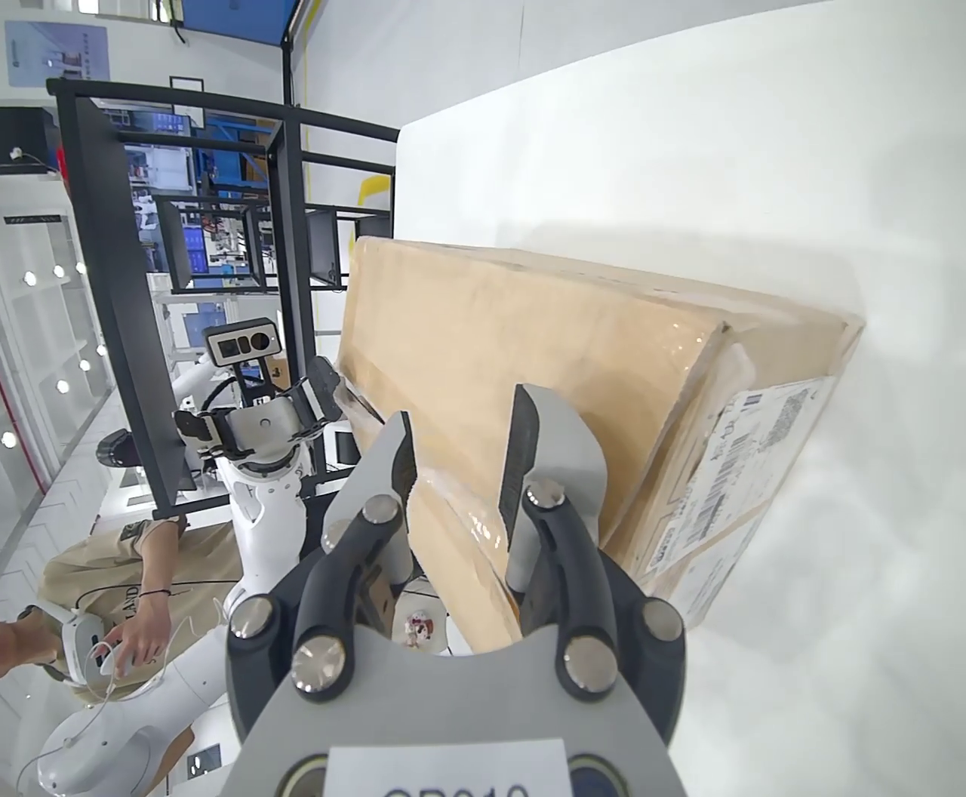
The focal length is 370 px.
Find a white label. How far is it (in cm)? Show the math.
Position in the image: (501, 767)
Opposite edges: (327, 767), (567, 767)
Size in pixels = 567 − 327 = 240 px
Physical size ≈ 3.2 cm
Distance = focal length × physical size ÷ size in pixels = 370 × 3.2 ÷ 240 = 4.9 cm
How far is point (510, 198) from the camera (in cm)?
35.8
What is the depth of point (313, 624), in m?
0.06
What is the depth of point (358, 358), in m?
0.32
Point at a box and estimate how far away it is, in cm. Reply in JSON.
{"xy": [441, 327], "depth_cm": 19.8}
